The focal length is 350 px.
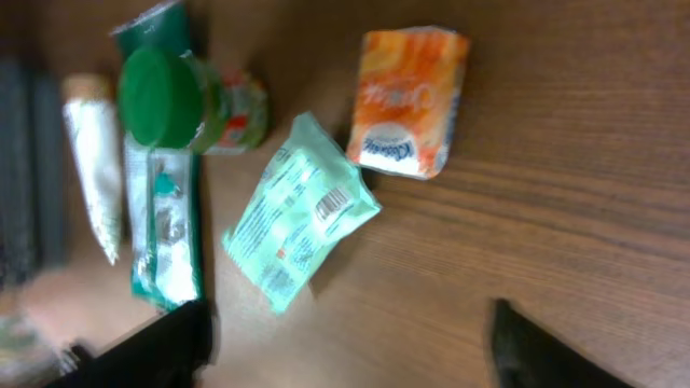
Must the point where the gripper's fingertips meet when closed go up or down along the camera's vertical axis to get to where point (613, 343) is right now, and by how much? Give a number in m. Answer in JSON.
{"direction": "down", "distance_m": 0.036}

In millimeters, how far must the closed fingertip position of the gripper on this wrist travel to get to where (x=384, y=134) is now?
122

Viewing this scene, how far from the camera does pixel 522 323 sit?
78mm

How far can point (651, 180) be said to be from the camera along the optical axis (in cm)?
15.1

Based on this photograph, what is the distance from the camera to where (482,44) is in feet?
0.612

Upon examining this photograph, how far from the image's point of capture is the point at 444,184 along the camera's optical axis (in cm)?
20.3

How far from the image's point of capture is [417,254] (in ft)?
0.707

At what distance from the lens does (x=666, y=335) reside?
151 mm

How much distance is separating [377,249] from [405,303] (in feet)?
0.125

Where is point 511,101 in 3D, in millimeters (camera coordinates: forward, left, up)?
(180, -88, 47)

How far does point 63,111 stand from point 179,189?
37.0 centimetres

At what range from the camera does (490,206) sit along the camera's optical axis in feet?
0.622

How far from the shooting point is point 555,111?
16.9cm

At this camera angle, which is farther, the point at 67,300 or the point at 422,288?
the point at 67,300

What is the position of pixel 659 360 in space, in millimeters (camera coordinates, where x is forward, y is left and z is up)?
(153, -140, -74)

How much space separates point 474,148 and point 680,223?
3.60 inches

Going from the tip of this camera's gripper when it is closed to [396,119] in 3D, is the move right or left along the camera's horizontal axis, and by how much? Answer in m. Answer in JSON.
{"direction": "right", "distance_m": 0.030}

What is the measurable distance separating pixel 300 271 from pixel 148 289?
24.8 centimetres

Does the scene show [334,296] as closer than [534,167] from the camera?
No

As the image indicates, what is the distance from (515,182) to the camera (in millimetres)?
181

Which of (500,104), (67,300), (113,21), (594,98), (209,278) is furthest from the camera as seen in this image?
(67,300)

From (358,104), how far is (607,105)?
0.393 feet

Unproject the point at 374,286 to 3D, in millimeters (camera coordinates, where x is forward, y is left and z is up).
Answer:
(235, -22, -63)

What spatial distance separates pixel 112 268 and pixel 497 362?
524 millimetres

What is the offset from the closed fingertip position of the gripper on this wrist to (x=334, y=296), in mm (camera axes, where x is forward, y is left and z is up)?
(160, 5, -41)

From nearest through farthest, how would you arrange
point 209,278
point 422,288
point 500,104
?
point 500,104 < point 422,288 < point 209,278

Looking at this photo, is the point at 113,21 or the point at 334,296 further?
the point at 113,21
